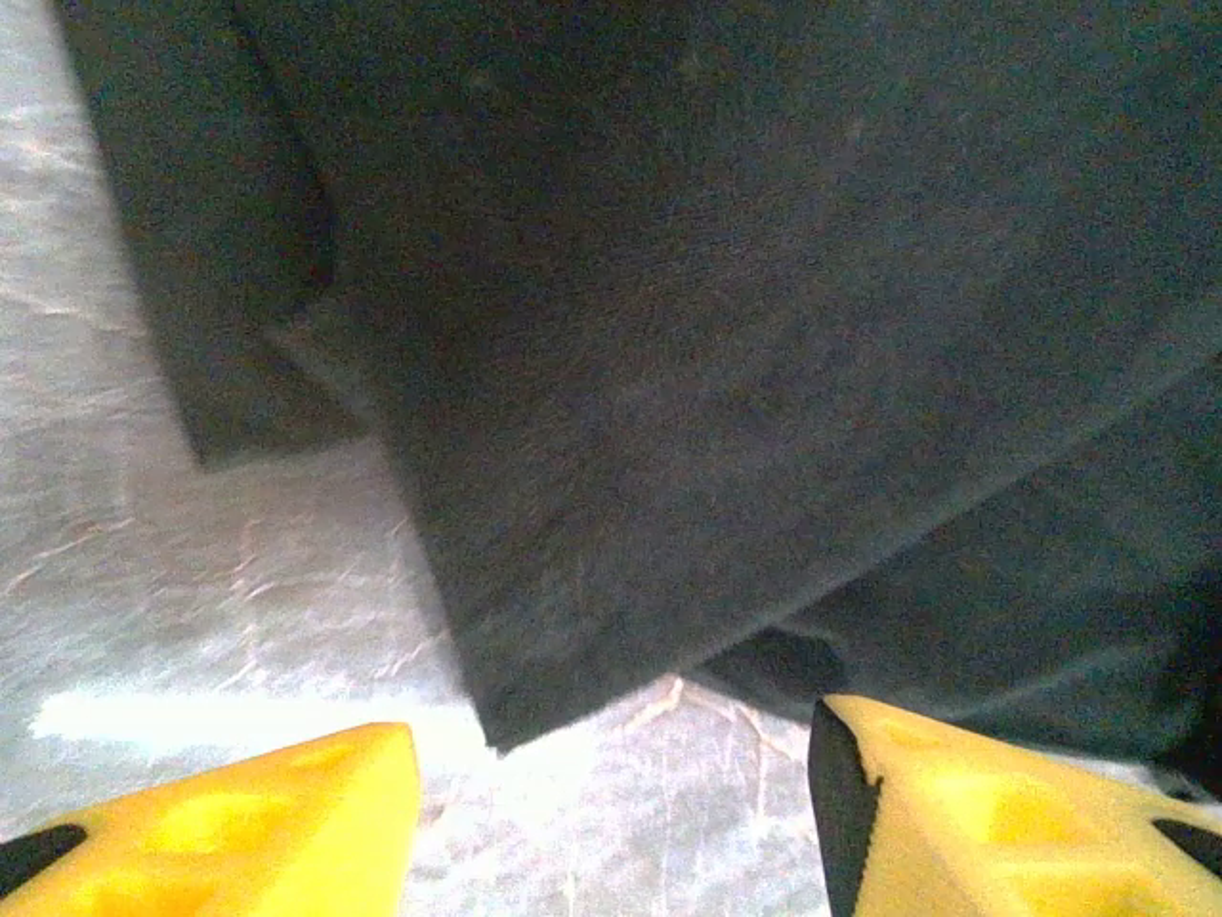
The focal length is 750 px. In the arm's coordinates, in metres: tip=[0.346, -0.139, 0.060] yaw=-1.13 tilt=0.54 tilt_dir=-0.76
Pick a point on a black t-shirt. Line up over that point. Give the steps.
Black t-shirt: at (764, 344)
Going straight down, the gripper lands at: (483, 594)
Gap right in the picture ~ 0.059 m
Gap up in the picture ~ 0.041 m
Picture right, in the arm's axes = (cos(yaw), sin(yaw)) = (cos(-1.13), sin(-1.13)) = (0.427, -0.904)
Picture up, in the arm's axes = (-sin(yaw), cos(yaw)) = (0.904, 0.427)
Move = gap right * picture right + gap up * picture up = 0.059 * (0.427, -0.904) + 0.041 * (0.904, 0.427) = (0.062, -0.036) m
New position = tip + move = (0.346, -0.139) + (0.062, -0.036) = (0.408, -0.175) m
Length of the move = sqrt(0.062**2 + (-0.036)**2) = 0.072 m
Lined up already (within 0.02 m)? 0.072 >= 0.02, so no
